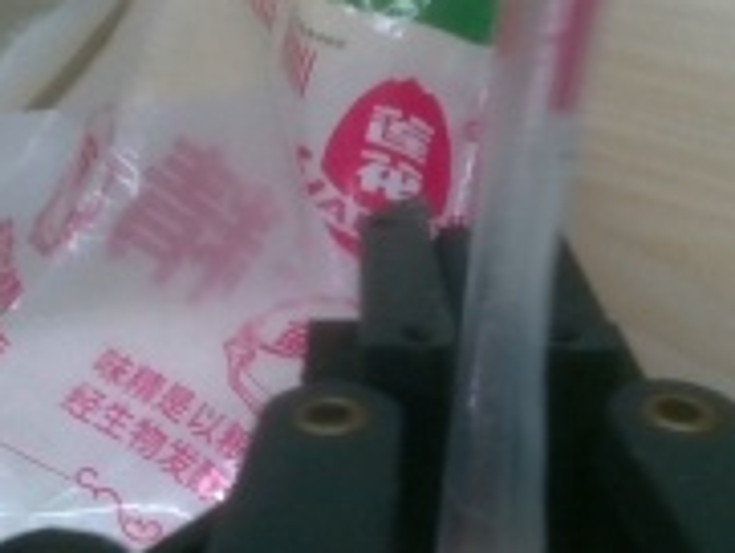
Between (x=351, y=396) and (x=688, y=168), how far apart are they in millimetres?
102

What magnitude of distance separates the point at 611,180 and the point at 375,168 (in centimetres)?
5.2

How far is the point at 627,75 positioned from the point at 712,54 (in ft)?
0.053

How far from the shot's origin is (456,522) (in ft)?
0.252

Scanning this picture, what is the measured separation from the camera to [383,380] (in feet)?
0.252

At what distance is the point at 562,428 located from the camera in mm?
75

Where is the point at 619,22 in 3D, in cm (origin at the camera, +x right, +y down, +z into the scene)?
(5.0, -5.1, 17.3)

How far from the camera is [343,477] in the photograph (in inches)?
2.44

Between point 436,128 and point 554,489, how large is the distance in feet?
0.189

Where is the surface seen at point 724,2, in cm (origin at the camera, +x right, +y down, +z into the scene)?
(7.0, -5.4, 16.9)

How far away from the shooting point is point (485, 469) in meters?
0.076

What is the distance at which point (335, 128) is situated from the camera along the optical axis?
0.415 feet

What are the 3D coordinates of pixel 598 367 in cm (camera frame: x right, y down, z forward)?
(2.0, 0.8, 7.6)

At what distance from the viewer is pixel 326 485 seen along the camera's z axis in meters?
0.061

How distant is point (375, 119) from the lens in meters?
0.123

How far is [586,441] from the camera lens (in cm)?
7.5

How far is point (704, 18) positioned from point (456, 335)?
11.9 cm
